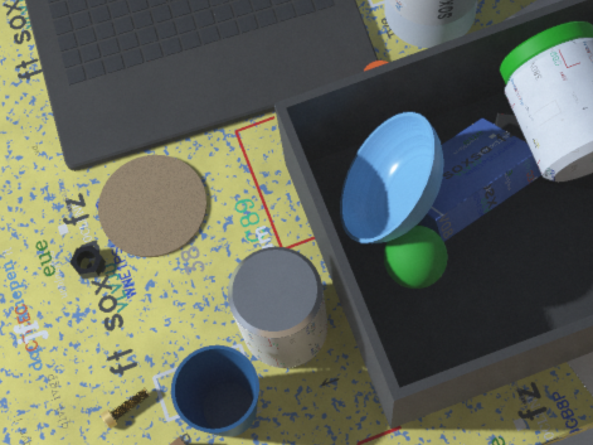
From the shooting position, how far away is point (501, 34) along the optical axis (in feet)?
2.793

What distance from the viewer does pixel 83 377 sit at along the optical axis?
2.914 feet

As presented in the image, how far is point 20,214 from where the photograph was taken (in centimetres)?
94.7

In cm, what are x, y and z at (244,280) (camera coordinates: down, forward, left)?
(4.5, 79.4, 4.0)

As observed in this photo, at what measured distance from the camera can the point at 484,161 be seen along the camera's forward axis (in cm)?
84.1

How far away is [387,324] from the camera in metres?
0.883

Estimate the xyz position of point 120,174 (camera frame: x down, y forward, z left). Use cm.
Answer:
(-4.4, 95.1, 16.3)

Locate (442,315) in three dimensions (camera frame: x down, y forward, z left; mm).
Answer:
(80, 882, -126)

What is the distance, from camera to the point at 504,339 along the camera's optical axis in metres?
0.871

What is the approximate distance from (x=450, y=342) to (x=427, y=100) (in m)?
0.215

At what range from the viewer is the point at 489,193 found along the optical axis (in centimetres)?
82.3

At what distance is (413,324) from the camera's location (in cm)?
88.1

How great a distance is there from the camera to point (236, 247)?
3.024ft
